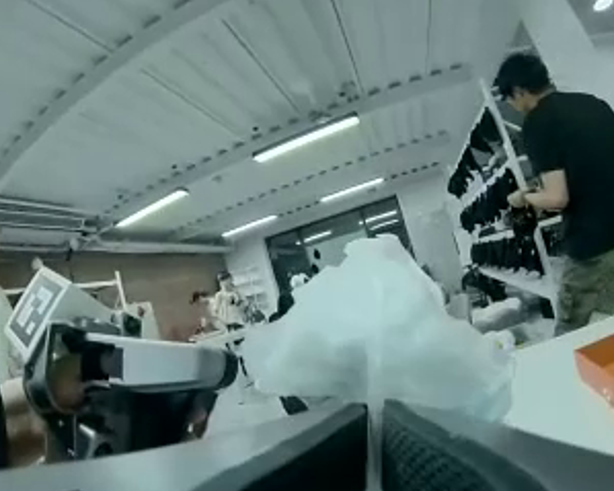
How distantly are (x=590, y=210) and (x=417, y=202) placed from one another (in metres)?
3.904

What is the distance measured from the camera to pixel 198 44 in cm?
202.5

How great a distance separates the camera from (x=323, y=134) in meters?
3.093

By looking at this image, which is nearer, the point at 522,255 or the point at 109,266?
the point at 522,255

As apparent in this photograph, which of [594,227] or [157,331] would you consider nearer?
[594,227]

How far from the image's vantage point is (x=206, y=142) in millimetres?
3422

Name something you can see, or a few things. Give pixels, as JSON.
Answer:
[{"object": "wad", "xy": [374, 321]}]

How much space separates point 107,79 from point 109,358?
2347 mm

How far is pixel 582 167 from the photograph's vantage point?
0.826m

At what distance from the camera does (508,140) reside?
153.2cm

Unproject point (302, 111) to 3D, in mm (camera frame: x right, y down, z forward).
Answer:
(-78, -1463, 3310)

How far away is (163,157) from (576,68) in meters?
3.840

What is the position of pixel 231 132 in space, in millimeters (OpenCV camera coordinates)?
(-850, -1220, 3342)

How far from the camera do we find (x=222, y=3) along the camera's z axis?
1.545 metres

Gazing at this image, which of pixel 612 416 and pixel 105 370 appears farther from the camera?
pixel 612 416

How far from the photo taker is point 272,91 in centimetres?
282.5

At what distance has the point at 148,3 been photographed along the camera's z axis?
5.108 feet

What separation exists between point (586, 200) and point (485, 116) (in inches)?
41.85
